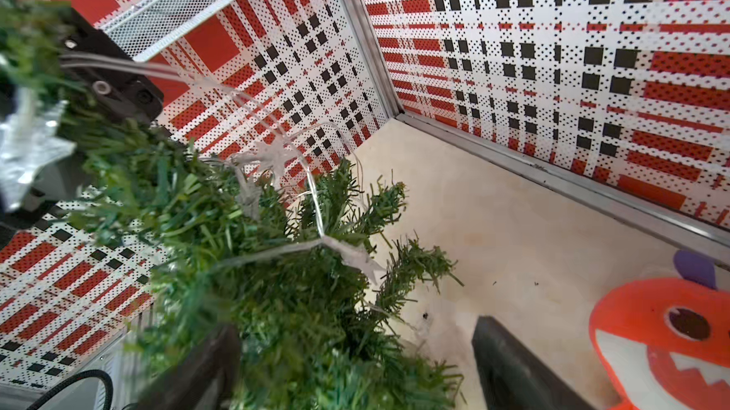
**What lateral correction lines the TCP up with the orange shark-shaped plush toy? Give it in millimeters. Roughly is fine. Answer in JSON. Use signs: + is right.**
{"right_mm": 245}

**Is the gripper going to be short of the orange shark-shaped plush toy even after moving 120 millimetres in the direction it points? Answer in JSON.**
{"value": false}

